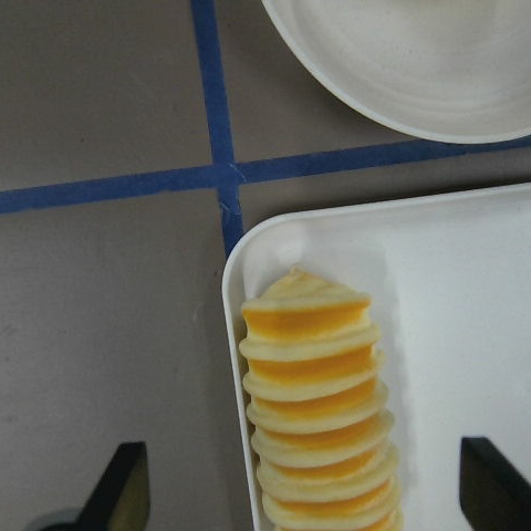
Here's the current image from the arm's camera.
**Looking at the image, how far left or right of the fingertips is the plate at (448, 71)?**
Right 7.3 centimetres

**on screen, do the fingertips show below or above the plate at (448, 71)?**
Below

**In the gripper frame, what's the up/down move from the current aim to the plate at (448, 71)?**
Up 13.7 centimetres

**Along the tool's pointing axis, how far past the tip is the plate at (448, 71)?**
~8.9 centimetres

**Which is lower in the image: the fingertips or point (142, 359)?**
The fingertips

